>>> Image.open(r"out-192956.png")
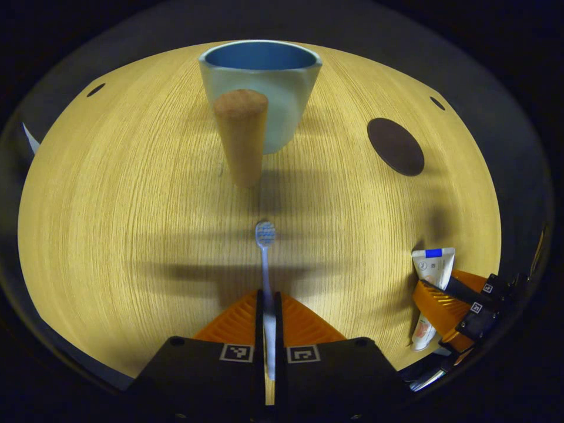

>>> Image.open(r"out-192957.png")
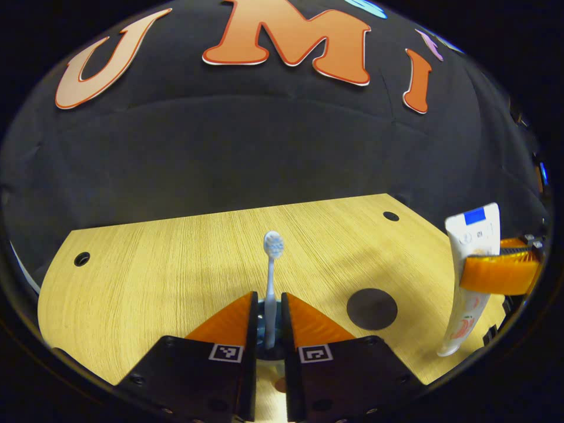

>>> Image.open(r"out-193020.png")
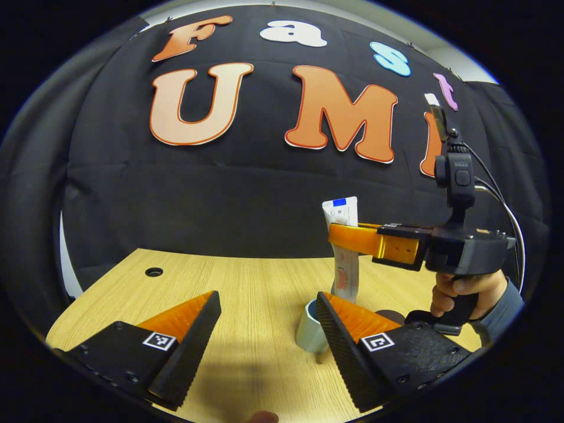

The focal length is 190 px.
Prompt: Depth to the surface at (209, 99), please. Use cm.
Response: 45.1 cm

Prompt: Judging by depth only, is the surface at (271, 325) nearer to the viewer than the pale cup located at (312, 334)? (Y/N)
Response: N

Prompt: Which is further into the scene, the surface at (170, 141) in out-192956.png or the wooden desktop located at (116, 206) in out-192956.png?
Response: The surface at (170, 141) in out-192956.png

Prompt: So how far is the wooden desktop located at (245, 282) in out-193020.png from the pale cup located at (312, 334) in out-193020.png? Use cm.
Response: 28.2 cm

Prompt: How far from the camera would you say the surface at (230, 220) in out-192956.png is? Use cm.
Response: 15.9 cm

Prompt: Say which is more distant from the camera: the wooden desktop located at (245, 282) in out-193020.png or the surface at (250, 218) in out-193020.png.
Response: The surface at (250, 218) in out-193020.png

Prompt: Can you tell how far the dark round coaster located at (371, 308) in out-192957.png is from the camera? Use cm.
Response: 25.9 cm

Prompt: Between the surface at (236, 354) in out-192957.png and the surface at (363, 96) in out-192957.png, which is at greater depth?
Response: The surface at (363, 96) in out-192957.png

